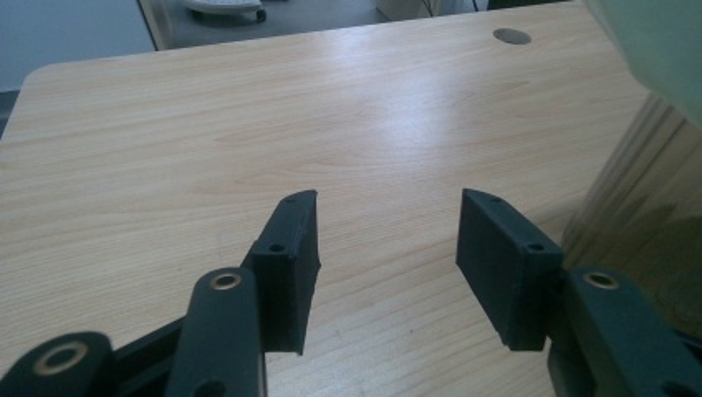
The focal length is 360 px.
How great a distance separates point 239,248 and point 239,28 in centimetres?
182.4

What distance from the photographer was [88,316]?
0.646 ft

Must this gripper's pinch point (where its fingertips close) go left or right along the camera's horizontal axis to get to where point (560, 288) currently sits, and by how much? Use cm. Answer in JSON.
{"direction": "right", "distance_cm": 3.2}

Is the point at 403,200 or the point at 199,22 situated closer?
the point at 403,200

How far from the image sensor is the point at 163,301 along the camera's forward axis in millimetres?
204

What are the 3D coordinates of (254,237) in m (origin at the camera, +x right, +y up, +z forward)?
(-0.064, -0.025, 0.237)

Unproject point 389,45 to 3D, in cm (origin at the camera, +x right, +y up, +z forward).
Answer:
(4.6, 18.6, 43.5)

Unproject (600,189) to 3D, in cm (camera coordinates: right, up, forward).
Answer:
(14.0, 0.5, 20.1)

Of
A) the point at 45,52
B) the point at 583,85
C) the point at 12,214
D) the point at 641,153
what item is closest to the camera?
the point at 641,153

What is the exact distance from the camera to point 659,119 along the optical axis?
0.529 feet

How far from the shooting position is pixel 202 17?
1836 mm

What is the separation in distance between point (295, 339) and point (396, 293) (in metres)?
0.143

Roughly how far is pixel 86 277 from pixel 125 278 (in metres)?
0.023

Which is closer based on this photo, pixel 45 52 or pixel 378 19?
pixel 45 52

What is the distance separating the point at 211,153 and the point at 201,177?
0.094ft

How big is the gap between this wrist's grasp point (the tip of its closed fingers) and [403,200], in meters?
0.153

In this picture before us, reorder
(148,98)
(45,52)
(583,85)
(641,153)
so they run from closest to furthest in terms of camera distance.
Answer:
(641,153) < (148,98) < (583,85) < (45,52)

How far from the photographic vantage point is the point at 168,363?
0.063 m

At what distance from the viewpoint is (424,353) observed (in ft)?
0.626

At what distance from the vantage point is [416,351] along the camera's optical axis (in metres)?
0.192

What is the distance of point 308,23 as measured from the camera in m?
1.833

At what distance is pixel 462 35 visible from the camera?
46.3 centimetres

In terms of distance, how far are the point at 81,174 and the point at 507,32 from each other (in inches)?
19.88

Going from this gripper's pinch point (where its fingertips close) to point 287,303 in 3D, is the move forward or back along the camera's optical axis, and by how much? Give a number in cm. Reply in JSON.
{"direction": "back", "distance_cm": 3.8}

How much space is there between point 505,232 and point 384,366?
0.438ft

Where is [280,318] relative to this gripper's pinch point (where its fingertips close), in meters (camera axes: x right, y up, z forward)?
(-0.025, -0.018, -0.037)

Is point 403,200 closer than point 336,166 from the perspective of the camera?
Yes
